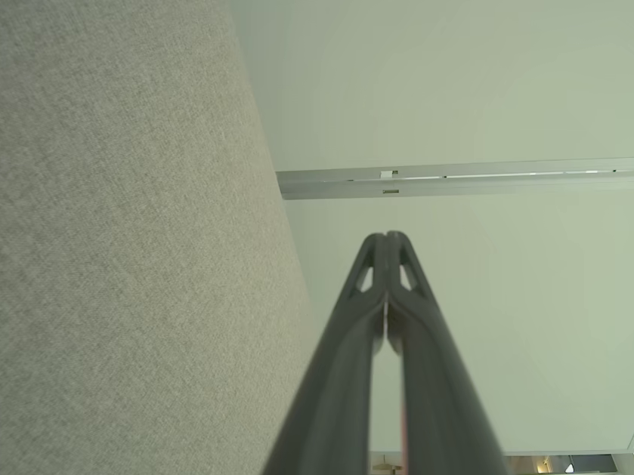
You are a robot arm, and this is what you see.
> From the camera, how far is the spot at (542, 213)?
The distance between the lens and the spot at (542, 213) is 0.69 m.
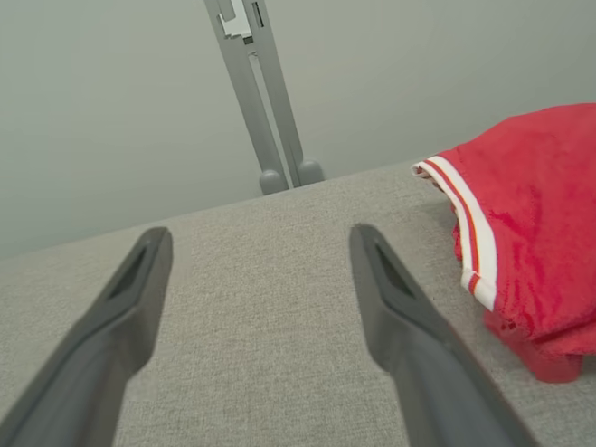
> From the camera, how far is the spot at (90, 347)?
The distance between the lens and the spot at (90, 347) is 0.07 m.
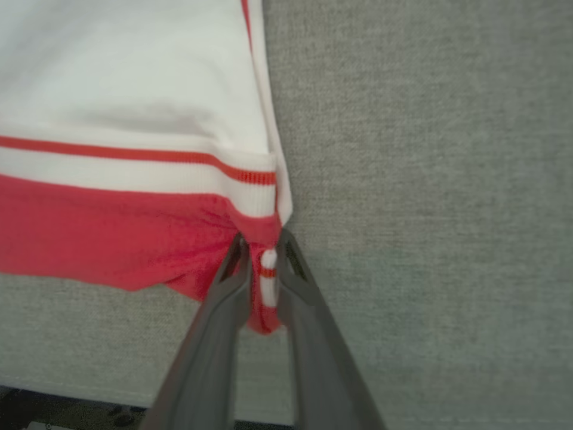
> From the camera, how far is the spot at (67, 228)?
The distance between the lens and the spot at (67, 228) is 0.10 m.
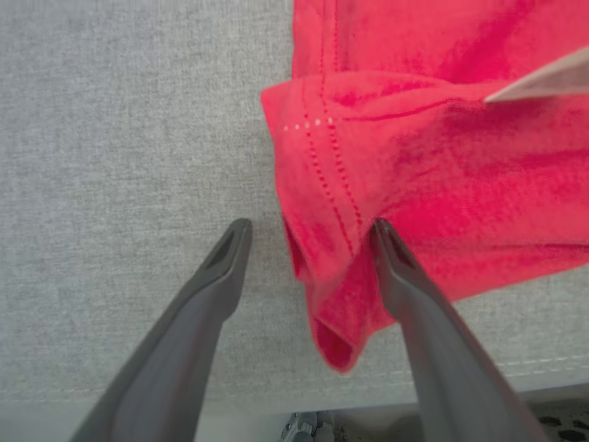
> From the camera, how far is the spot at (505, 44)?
The distance between the lens and the spot at (505, 44) is 0.10 m.
